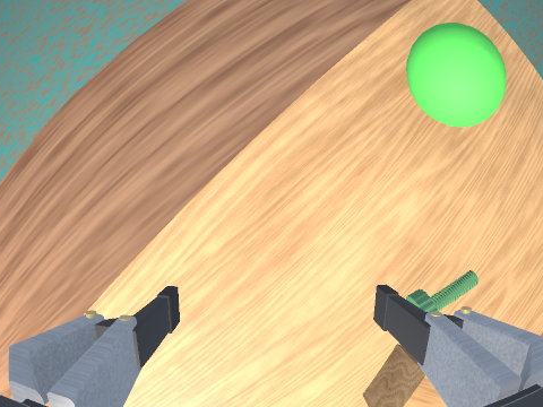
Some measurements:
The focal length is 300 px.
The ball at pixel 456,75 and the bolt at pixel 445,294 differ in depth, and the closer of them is the ball.
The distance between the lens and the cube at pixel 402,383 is 15.3 centimeters.
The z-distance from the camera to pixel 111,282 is 18.4 centimeters.
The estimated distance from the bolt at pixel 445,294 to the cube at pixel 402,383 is 6.3 centimeters.
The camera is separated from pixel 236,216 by 18.4 centimeters.
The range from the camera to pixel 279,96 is 18.7 centimeters.
